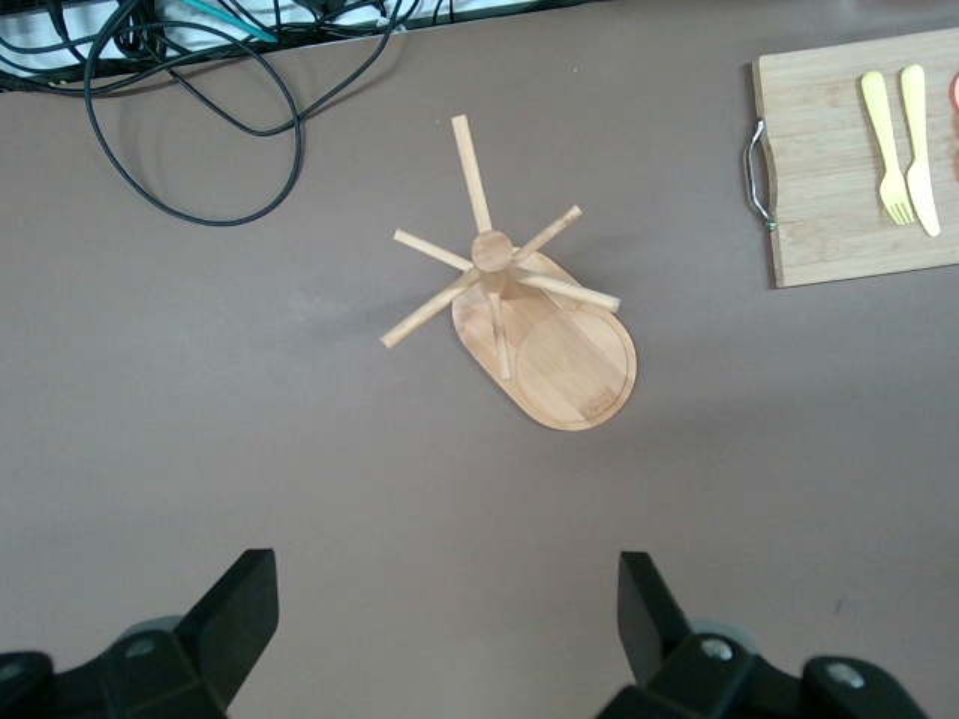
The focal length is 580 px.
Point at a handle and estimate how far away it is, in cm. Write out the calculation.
Position in the image: (874, 83)
Endpoints: (870, 72), (892, 169)
Apparent size = sqrt((892 - 870)^2 + (169 - 72)^2) = 99 px
Actual size: about 10.0 cm
Depth = focal length * actual size / apparent size = 580 * 10.0 / 99 = 58.6 cm
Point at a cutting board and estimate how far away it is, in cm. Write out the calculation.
Position in the image: (836, 232)
Endpoints: (854, 44), (879, 273)
Apparent size = sqrt((879 - 854)^2 + (273 - 44)^2) = 230 px
Actual size: about 23.7 cm
Depth = focal length * actual size / apparent size = 580 * 23.7 / 230 = 59.8 cm
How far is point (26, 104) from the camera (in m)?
0.617
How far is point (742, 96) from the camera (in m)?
0.612
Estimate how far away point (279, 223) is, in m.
0.622
